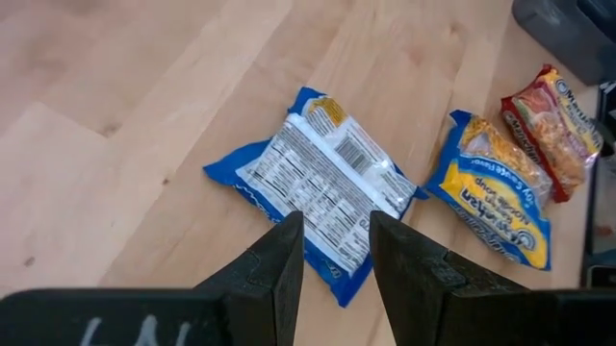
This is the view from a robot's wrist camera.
(1) From the camera's viewpoint, on which side of the red-orange packet at x=558, y=126 is the blue packet at x=322, y=187 located: left or right?
Solution: left
(2) Would a gripper starting at the right edge of the image have less or more risk of hitting the blue-and-yellow packet at x=496, y=193 than one at the left edge?
Solution: more
(3) Someone faces the lens and wants the red-orange packet at x=558, y=126. Starting from the blue packet at x=322, y=187, which way should they reach, their left or right?
Solution: left
(4) Suppose the wrist-camera picture is spun 180 degrees. Of the red-orange packet at x=558, y=126 or the blue packet at x=322, y=187, which ends up closer to the image's bottom?
Solution: the red-orange packet
(5) If this image were projected onto a see-through screen, is the blue-and-yellow packet at x=496, y=193 on the right or left for viewers behind the screen?
Solution: left
